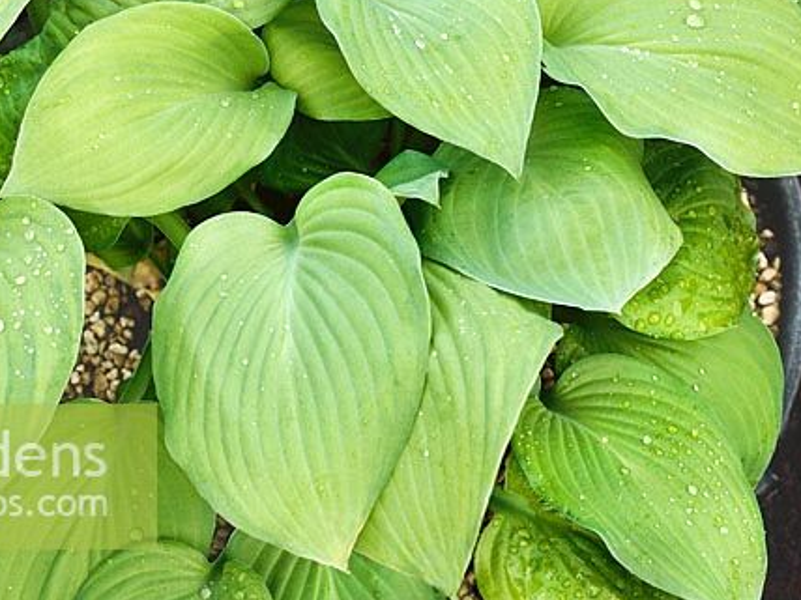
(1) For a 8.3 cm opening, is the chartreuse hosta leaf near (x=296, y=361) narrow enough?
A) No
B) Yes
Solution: A) No
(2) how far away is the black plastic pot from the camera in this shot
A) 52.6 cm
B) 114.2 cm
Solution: B) 114.2 cm
